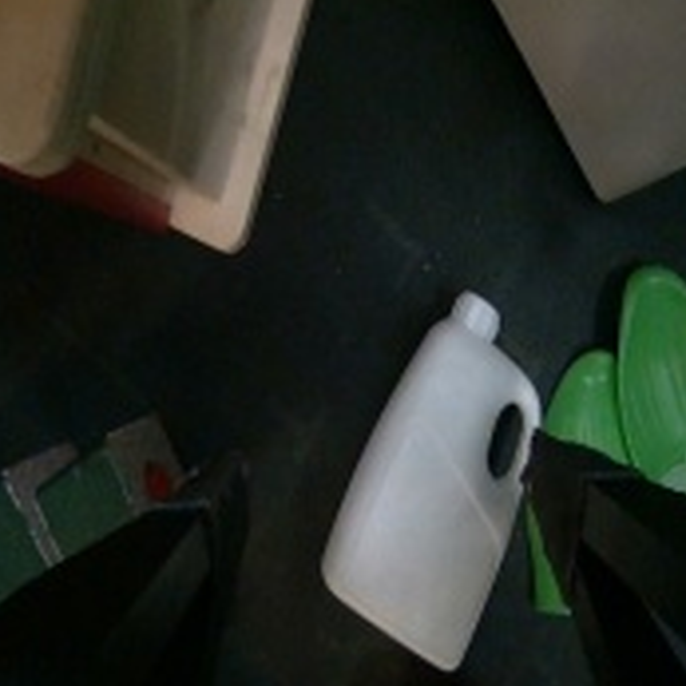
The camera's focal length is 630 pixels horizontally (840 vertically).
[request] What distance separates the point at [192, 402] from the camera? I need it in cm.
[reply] The camera is 18.2 centimetres from the point at [192, 402].
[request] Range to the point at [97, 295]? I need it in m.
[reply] It's about 0.183 metres away.
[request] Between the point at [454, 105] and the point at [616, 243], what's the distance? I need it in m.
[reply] 0.054 metres
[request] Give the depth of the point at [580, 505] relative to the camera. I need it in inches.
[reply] Roughly 4.6 inches.
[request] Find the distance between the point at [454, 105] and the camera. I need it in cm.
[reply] The camera is 17.7 centimetres from the point at [454, 105].
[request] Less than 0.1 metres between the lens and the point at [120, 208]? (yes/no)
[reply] no
